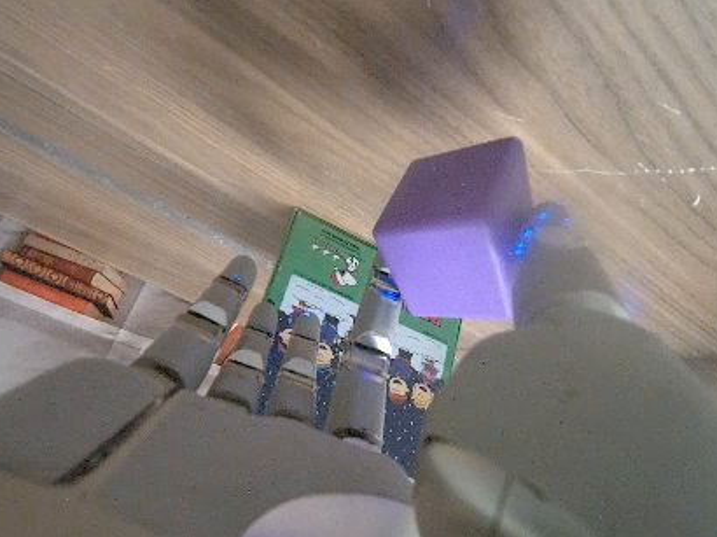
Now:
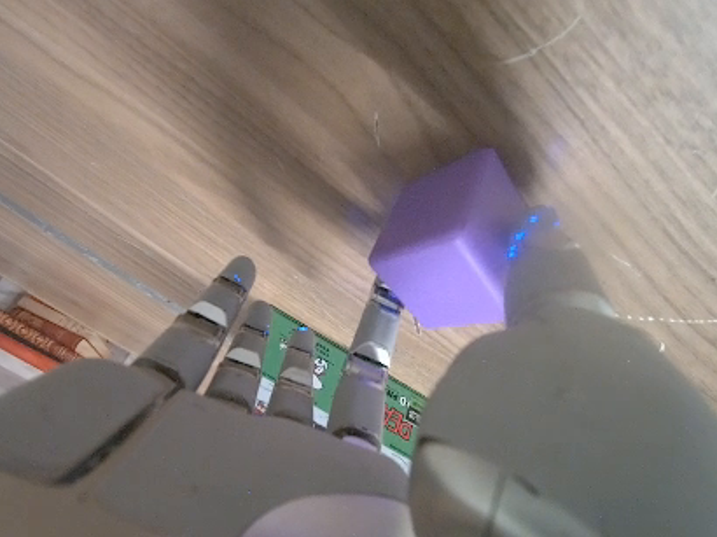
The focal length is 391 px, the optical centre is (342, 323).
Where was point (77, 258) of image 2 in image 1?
[88, 182]
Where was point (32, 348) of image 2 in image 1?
[49, 286]
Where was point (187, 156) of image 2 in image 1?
[213, 45]
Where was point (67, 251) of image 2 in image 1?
[76, 175]
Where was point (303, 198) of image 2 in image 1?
[340, 80]
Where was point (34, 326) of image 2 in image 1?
[45, 263]
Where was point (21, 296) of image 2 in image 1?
[26, 234]
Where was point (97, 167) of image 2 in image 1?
[109, 70]
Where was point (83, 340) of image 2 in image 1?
[96, 273]
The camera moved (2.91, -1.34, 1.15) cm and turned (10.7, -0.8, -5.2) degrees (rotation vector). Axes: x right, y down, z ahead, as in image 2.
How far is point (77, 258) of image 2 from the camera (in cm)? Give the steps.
In image 1: (88, 182)
Lens distortion: small, but non-square pixels can throw off triangulation
Depth by eye: about 35.9 cm
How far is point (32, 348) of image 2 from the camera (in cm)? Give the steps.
In image 1: (49, 286)
Lens distortion: small
Corrected for the turn = (49, 286) rotated by (-10.7, 0.8, 5.2) degrees = (60, 333)
Parallax in x = 60 - 32 = 28 px
Pixels from centre = 60 - 342 = -282 px
Depth = (focal length * move right - pixels from centre * move ahead) / parallax = (391 * 2.91 - (-282) * 1.15) / 28 = (1137.81 - (-324.3)) / 28 = 1462.11 / 28 = 52.2 cm
